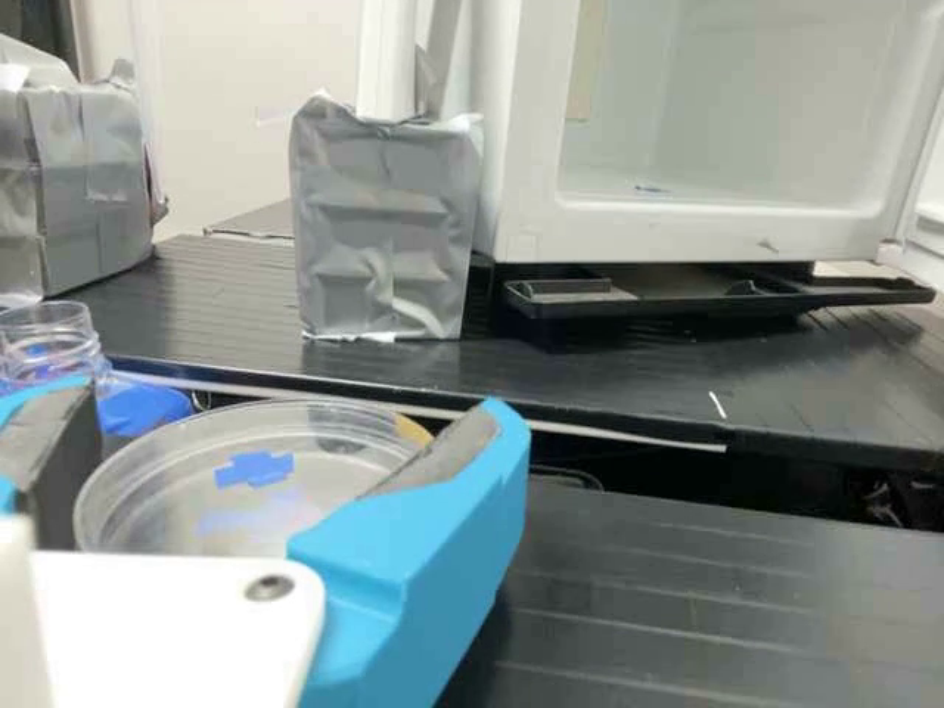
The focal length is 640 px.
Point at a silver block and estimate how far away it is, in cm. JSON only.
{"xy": [381, 238], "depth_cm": 33.4}
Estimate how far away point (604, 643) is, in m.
0.155
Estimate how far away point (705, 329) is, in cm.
40.5
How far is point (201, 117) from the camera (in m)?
1.200
